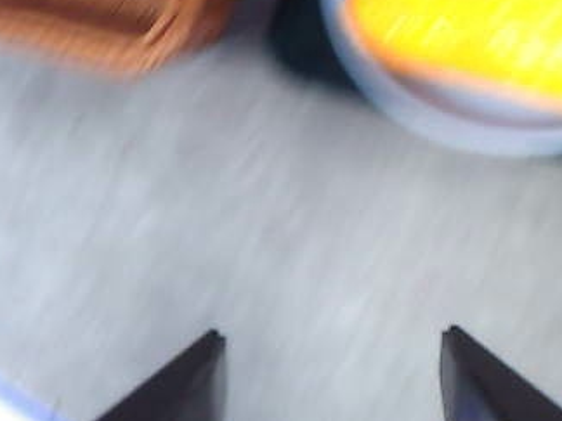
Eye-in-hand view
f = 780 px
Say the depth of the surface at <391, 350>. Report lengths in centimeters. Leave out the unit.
32.6
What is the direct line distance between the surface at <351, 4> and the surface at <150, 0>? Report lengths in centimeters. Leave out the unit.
14.1
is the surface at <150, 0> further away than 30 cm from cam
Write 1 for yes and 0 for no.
1
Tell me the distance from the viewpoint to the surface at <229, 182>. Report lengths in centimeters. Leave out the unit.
38.7
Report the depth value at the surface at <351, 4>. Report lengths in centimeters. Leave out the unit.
33.1
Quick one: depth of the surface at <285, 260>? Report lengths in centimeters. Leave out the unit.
36.1
